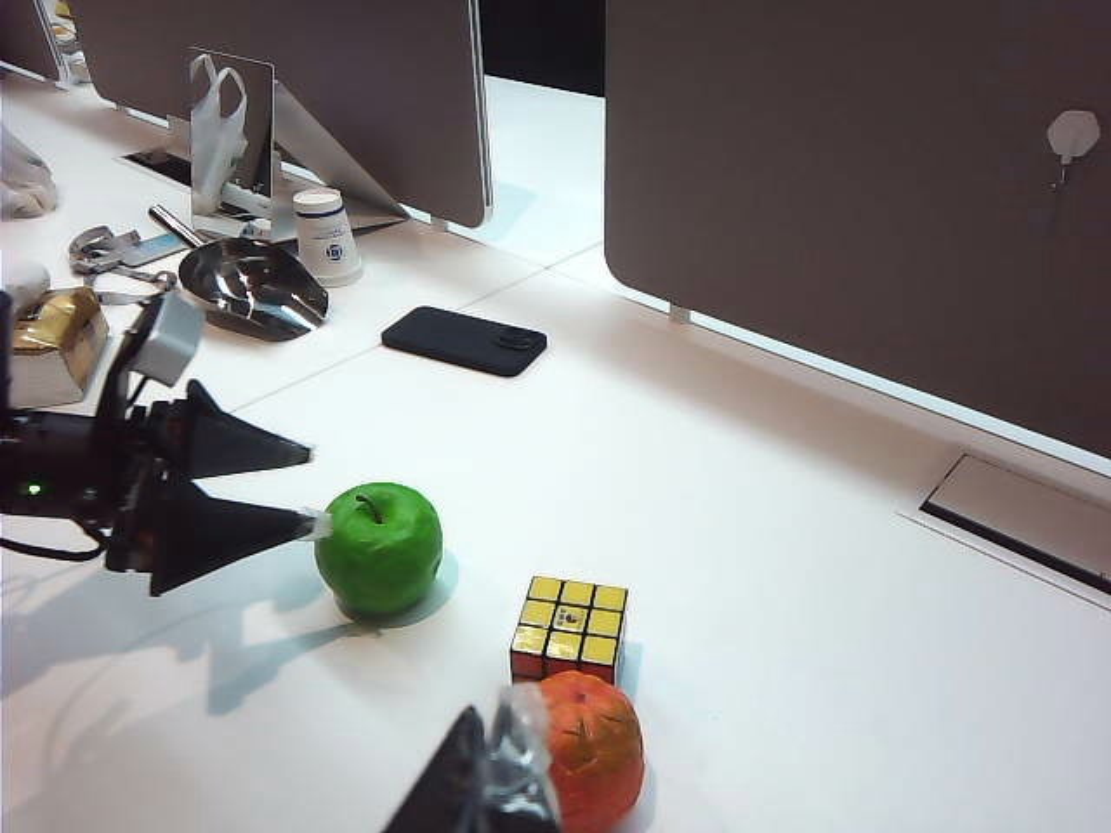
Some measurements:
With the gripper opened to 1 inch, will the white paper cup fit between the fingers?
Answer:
nope
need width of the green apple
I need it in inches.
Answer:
3.0 inches
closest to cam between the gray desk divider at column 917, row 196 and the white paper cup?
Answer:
the gray desk divider
